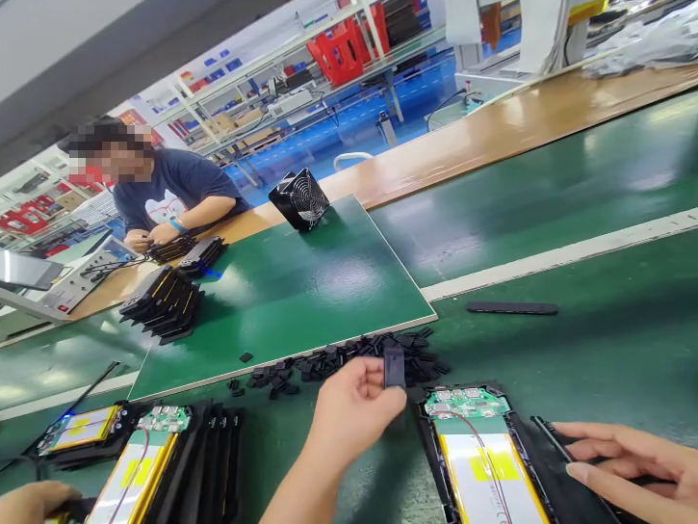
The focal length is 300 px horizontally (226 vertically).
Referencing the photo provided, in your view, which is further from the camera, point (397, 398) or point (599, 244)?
point (599, 244)

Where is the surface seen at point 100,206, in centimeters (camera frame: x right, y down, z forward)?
(-300.3, -88.9, 346.7)

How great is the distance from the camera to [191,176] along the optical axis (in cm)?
114.1

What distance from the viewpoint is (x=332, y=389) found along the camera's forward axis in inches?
10.50

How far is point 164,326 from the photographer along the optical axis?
60.6 centimetres

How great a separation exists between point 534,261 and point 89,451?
0.80 m

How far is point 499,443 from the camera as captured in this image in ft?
0.87

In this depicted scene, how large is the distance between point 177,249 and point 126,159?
57.6cm

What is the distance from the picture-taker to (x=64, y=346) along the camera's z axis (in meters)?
1.03

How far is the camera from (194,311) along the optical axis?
27.38 inches

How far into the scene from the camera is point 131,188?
1.22 metres

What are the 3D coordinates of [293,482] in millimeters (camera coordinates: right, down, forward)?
(-43, 231, 210)

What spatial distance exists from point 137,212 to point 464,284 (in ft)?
4.54

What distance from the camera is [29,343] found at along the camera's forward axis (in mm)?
1138

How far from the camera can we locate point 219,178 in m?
1.15

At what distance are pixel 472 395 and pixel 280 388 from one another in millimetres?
277

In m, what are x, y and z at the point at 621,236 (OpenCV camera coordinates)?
(0.382, -0.044, 0.474)

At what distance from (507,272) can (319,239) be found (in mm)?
500

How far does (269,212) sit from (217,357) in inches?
38.59
